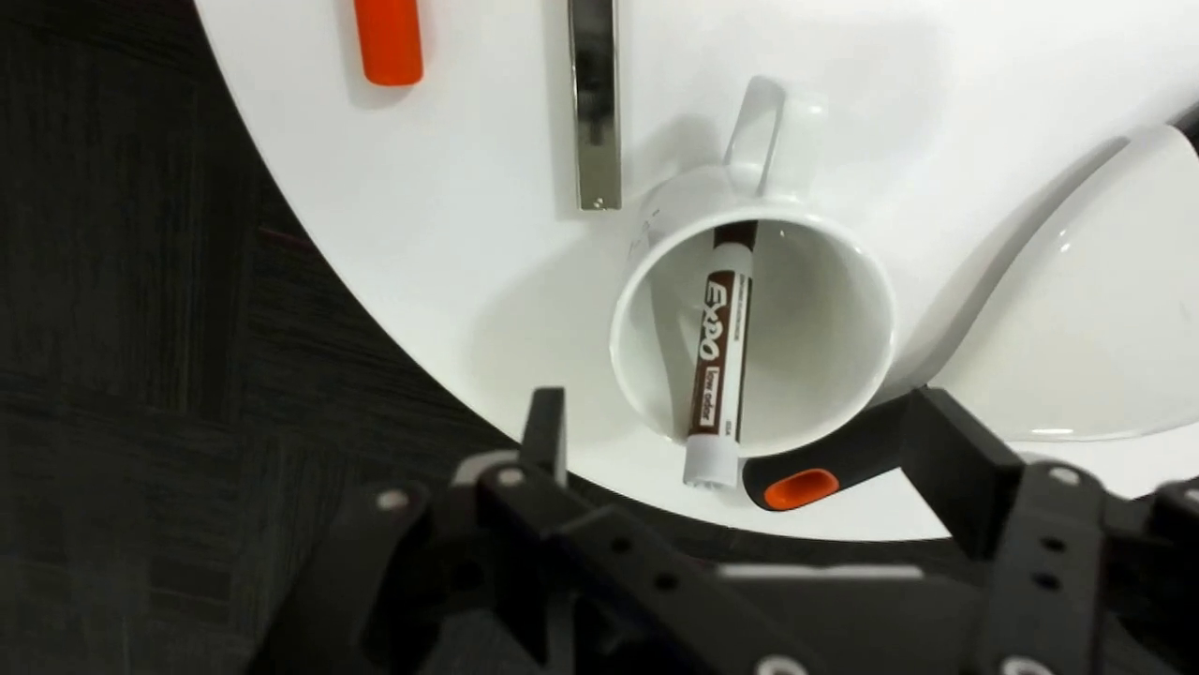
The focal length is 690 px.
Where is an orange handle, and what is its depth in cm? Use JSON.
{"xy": [388, 42], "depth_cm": 24.2}
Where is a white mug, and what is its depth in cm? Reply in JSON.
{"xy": [824, 327], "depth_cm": 26.3}
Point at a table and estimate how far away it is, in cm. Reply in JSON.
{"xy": [469, 141], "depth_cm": 27.7}
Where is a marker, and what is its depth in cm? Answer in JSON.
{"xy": [723, 338], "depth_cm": 22.3}
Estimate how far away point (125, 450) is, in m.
1.293
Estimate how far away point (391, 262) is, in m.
0.303
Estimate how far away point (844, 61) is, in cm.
26.5
